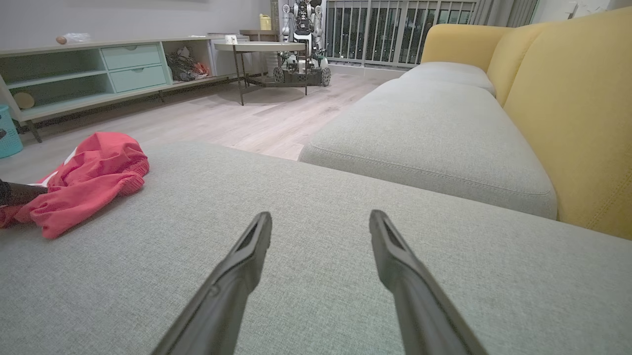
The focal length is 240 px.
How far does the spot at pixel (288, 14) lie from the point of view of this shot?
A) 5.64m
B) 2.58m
B) 2.58m
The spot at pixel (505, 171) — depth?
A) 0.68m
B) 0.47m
B) 0.47m
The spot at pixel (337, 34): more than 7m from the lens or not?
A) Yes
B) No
B) No
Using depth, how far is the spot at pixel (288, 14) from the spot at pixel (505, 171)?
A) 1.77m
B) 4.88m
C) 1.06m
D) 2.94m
D) 2.94m
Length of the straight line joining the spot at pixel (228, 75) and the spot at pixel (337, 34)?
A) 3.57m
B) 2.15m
B) 2.15m
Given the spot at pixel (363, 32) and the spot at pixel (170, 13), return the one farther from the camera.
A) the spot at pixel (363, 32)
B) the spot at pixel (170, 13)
A) the spot at pixel (363, 32)
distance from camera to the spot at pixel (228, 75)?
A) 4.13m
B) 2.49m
B) 2.49m
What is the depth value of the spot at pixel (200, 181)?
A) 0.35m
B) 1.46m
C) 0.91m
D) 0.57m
A) 0.35m
